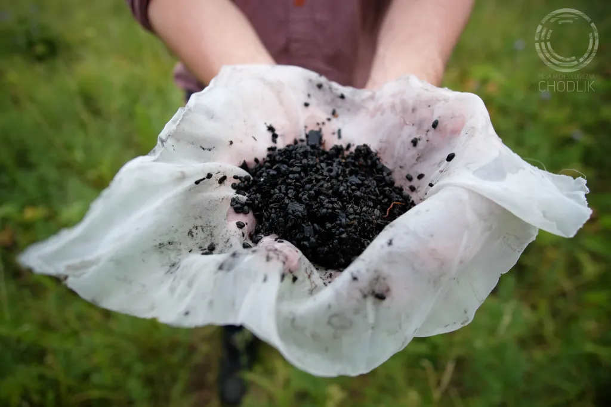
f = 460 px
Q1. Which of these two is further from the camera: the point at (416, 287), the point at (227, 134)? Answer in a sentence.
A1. Out of the point at (416, 287) and the point at (227, 134), the one further from the camera is the point at (227, 134).

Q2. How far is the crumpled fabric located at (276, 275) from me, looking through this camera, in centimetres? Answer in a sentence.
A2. The crumpled fabric located at (276, 275) appears at a camera distance of 28.0 centimeters.

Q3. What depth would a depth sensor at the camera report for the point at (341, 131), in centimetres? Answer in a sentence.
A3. The z-distance from the camera to the point at (341, 131) is 39.9 centimeters.

